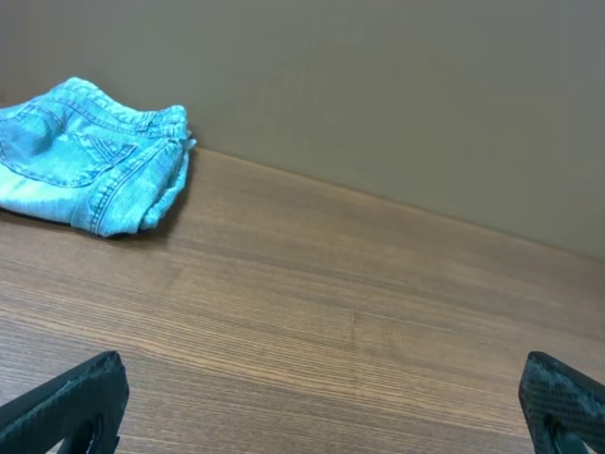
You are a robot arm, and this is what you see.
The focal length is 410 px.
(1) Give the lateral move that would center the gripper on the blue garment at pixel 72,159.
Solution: left 26.7 cm
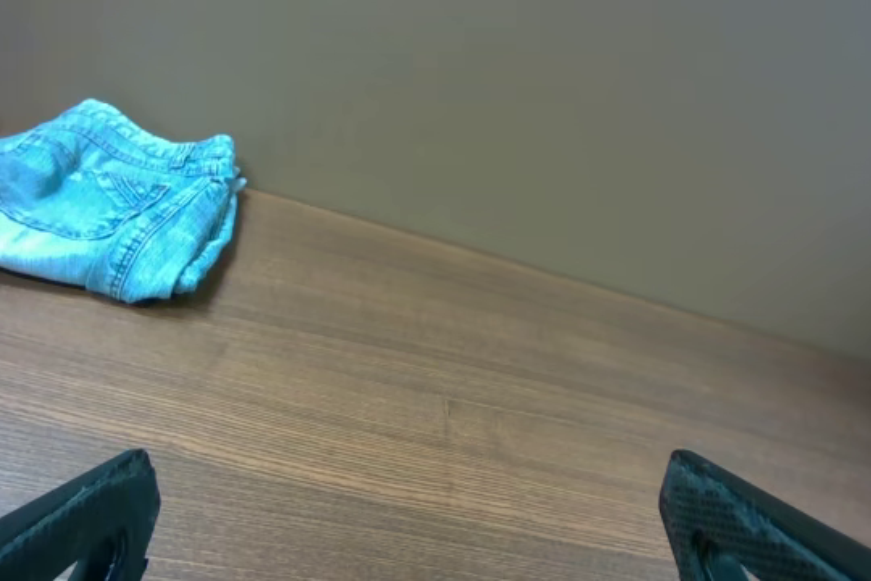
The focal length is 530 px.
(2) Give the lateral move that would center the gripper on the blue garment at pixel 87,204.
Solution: left 26.3 cm
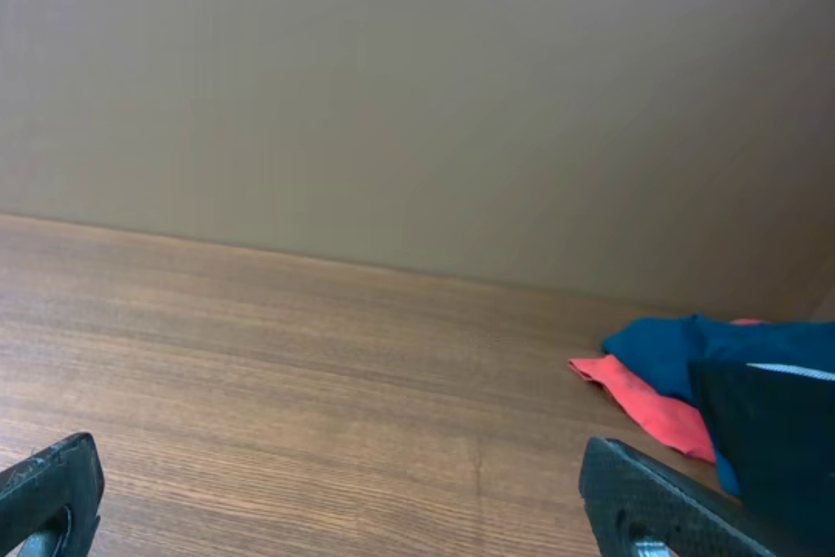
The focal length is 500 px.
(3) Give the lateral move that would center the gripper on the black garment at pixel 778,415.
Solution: right 29.6 cm
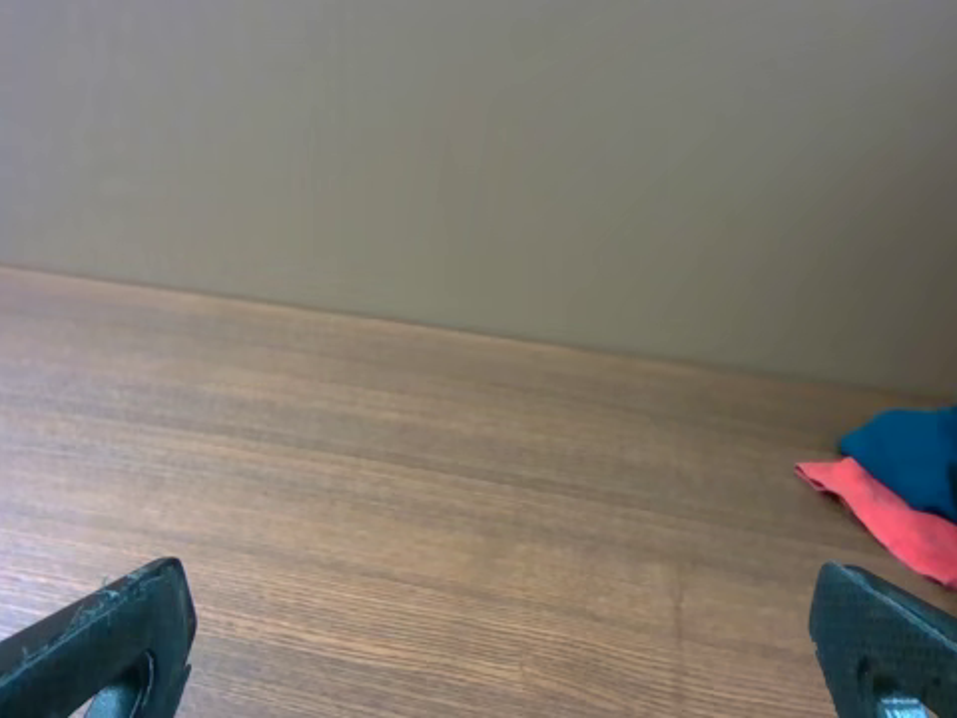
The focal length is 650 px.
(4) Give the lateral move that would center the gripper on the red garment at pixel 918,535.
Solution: right 24.9 cm
